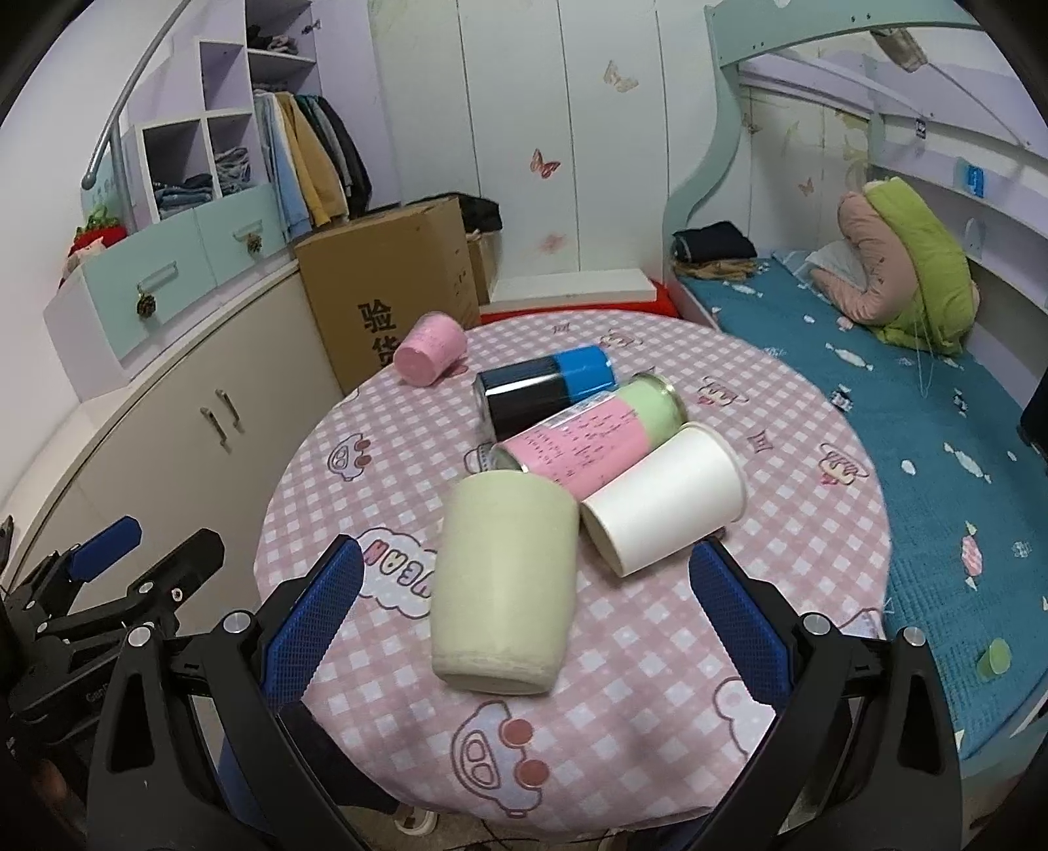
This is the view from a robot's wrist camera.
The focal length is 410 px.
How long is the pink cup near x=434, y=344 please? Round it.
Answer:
3 inches or so.
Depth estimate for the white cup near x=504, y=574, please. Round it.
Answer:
Around 7 inches.
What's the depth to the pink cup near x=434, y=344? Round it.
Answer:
Around 17 inches.
